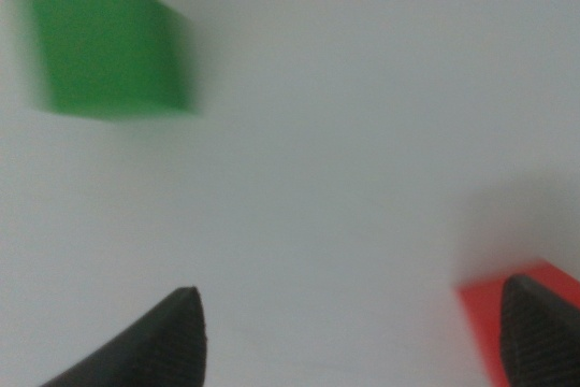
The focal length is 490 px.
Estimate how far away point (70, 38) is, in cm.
20.1
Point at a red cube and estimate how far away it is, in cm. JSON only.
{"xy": [486, 309], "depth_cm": 23.3}
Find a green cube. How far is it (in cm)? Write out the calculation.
Location: (109, 55)
Edge pixels: (35, 59), (190, 59)
Span in pixels = 190 − 35 = 155 px
Actual span ≈ 6.8 cm
Distance from the camera = focal length × actual span / span in pixels = 490 × 6.8 / 155 = 21.5 cm
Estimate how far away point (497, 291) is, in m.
0.242
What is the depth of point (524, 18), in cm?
24.8
